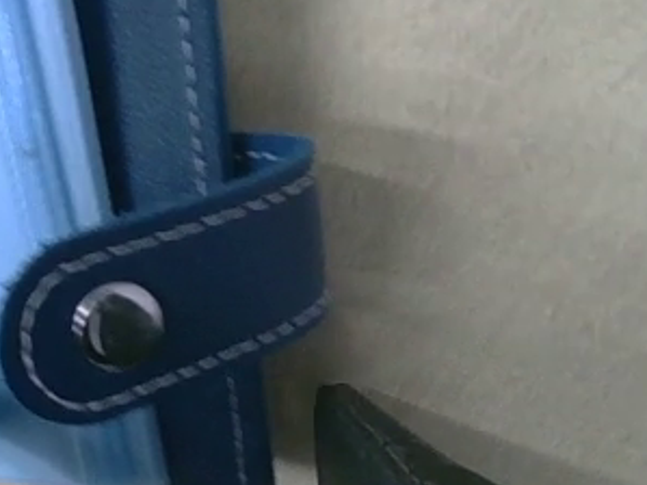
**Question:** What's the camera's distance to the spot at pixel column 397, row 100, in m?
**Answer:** around 0.136 metres

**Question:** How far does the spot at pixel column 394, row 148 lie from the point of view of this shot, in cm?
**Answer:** around 13.8 centimetres

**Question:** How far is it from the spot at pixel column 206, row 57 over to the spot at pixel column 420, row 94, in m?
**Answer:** around 0.034 metres

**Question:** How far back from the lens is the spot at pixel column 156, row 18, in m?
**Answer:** around 0.116 metres

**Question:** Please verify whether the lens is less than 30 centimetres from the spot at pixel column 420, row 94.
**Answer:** yes

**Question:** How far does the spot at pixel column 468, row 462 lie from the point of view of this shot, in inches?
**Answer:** around 5.9 inches

